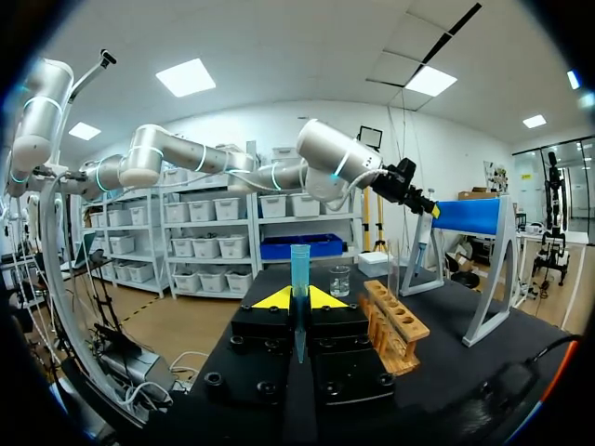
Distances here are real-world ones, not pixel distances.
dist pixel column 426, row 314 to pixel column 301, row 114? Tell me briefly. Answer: Estimated: 2.75m.
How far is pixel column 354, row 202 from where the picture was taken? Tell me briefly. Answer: Roughly 2.41m.
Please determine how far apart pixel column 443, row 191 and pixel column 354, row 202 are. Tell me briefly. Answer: Looks like 1.74m.
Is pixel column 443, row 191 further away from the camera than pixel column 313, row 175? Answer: yes
